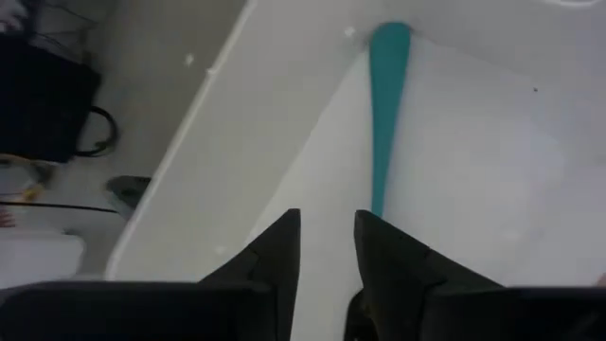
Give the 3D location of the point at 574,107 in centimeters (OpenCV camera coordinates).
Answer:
(11.3, -2.8, 12.8)

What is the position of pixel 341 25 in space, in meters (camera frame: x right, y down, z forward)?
(0.018, -0.072, 0.149)

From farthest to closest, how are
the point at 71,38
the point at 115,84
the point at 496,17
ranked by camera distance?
the point at 71,38
the point at 115,84
the point at 496,17

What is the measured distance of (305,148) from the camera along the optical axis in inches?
7.31

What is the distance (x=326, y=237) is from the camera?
0.564ft

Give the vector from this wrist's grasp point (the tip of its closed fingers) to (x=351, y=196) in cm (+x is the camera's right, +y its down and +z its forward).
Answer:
(1.6, -0.6, 6.0)

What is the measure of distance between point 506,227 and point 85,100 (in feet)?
6.992

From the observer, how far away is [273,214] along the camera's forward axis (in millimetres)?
189

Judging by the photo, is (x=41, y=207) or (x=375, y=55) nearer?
(x=375, y=55)

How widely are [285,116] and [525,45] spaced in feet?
0.355

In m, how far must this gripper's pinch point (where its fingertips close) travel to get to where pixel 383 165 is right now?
0.065

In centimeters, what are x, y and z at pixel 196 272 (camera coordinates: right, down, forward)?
(-5.8, 5.3, 16.3)

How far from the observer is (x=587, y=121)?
0.410 feet

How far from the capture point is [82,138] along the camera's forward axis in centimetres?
176.9

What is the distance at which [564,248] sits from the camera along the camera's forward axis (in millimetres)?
126

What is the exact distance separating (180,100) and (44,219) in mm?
1331

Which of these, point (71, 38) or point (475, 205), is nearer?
point (475, 205)

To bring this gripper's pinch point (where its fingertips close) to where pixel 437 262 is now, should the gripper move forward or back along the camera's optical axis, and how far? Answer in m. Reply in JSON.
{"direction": "back", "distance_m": 0.042}

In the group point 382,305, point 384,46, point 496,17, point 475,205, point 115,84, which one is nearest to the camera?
point 382,305

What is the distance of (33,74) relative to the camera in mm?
1559

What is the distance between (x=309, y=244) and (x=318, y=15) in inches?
4.65

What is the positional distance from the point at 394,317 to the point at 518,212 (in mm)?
95

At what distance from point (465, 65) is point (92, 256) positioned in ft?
6.620

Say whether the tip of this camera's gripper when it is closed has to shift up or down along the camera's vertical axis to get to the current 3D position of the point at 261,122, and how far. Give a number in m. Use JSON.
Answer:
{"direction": "up", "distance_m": 0.044}

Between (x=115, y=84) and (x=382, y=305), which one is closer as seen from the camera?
(x=382, y=305)

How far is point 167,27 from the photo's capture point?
1605mm

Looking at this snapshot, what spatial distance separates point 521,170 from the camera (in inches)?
5.28
